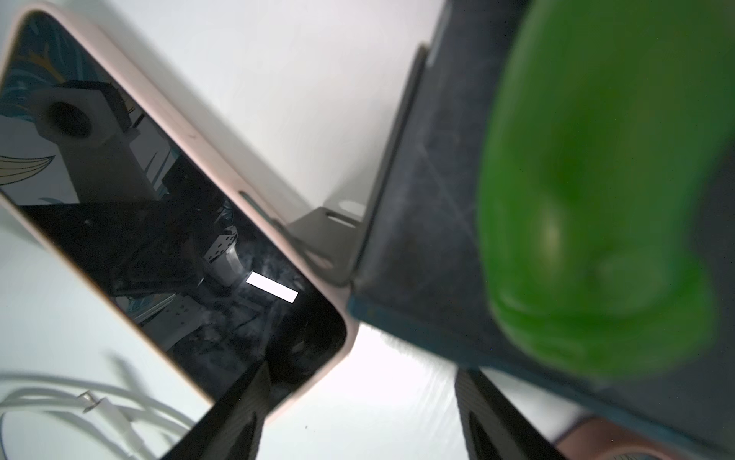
In the tool frame, the phone at 80,189 is offset from the fingertips by 109 mm to the left, 56 mm up and 31 mm forward.
